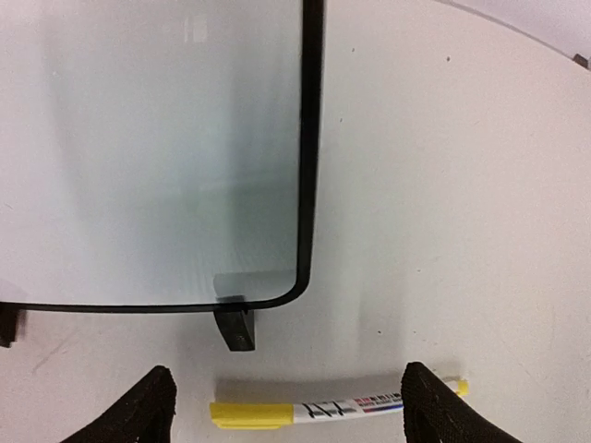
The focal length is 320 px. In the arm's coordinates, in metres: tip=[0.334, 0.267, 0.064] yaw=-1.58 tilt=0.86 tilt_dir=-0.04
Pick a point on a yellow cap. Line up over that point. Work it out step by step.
Yellow cap: at (252, 415)
Spot straight below the gripper: (289, 368)
Gap right in the image ≈ -0.019 m
Gap up in the image ≈ -0.024 m
Image right, in the arm's axes = (cos(yaw), sin(yaw)) = (cos(-1.58), sin(-1.58)) = (-0.009, -1.000)
Image up, in the arm's axes = (-sin(yaw), cos(yaw)) = (1.000, -0.009)
Move = gap right * image right + gap up * image up = -0.019 * (-0.009, -1.000) + (-0.024) * (1.000, -0.009) = (-0.024, 0.019) m
Target = tip + move = (0.334, 0.267) + (-0.024, 0.019) = (0.310, 0.286) m
Distance to move = sqrt((-0.024)^2 + 0.019^2) = 0.031 m
Lined up to begin with (within 0.02 m)? 0.031 >= 0.02, so no
